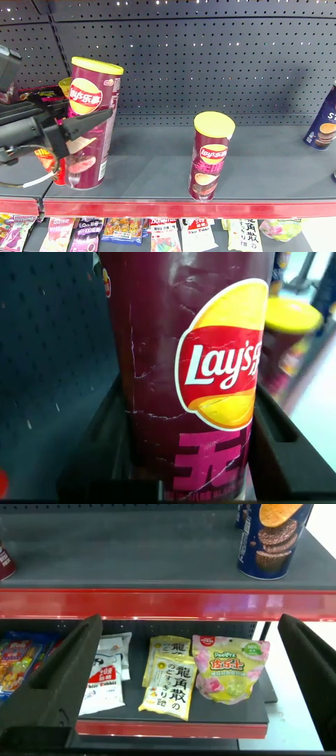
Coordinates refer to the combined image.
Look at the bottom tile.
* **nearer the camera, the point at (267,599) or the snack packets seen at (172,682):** the point at (267,599)
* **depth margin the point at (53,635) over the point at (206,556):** 44.1 cm
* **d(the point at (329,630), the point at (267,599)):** 170.6 cm
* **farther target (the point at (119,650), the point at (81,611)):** the point at (119,650)
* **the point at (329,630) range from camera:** 164.5 cm
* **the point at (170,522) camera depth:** 45.1 cm
